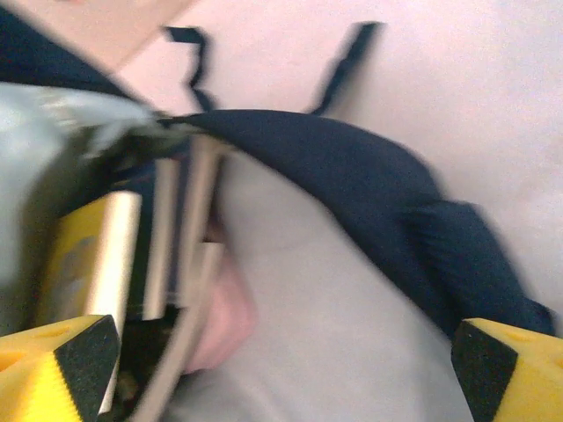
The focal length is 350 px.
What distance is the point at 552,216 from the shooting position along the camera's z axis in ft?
0.69

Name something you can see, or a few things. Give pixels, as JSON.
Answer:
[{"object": "pencil case", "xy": [231, 317]}, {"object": "dark strap", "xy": [351, 176]}, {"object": "books", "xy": [96, 245]}]

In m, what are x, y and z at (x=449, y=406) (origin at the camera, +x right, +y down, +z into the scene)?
(0.108, 0.125, 0.217)

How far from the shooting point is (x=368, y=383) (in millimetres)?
249

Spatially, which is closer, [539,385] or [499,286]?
[539,385]

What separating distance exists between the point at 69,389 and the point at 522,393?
0.313ft

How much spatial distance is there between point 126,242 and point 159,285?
36 millimetres

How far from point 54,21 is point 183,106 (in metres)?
0.29

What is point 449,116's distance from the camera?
10.34 inches

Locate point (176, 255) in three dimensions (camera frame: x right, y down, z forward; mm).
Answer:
(-68, 30, 229)

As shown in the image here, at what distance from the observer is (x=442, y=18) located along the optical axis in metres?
0.29

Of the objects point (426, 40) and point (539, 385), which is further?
point (426, 40)

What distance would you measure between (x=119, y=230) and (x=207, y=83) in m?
0.31

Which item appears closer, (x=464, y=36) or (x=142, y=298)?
(x=142, y=298)

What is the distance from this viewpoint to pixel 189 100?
1.594 ft

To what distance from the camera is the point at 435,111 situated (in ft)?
0.89

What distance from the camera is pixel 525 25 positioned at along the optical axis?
0.808ft

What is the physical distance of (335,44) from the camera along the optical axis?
350 millimetres
